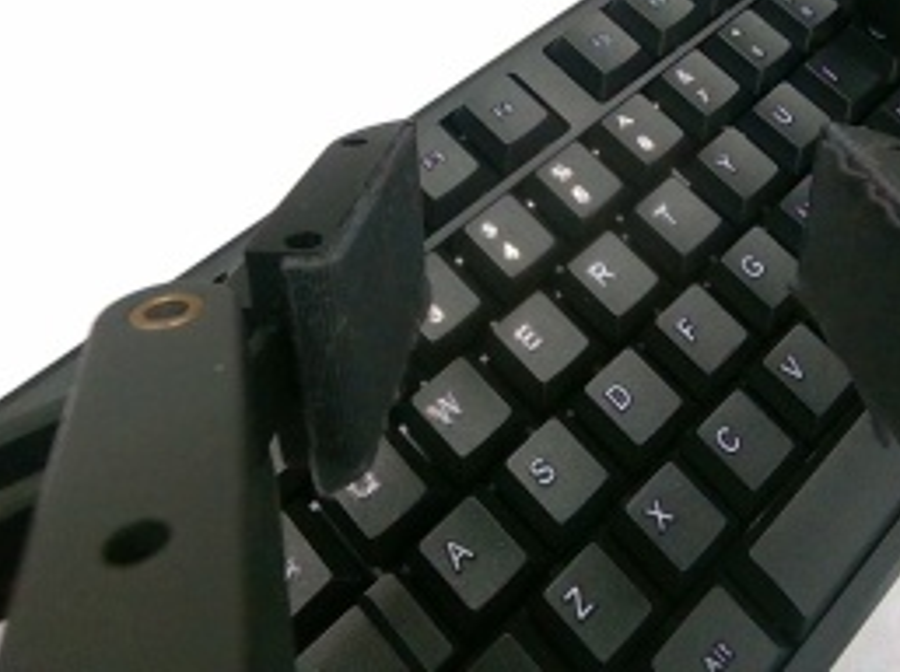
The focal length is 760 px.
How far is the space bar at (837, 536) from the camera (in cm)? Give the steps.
Physical size ≈ 1.6 cm
Edge pixels: (792, 498), (864, 558)
Apparent size = √((864 - 792)² + (558 - 498)²) = 94 px
Distance = focal length · physical size / apparent size = 760 · 1.6 / 94 = 12.9 cm
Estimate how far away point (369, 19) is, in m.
0.19
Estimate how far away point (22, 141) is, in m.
0.17
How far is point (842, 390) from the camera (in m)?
0.14
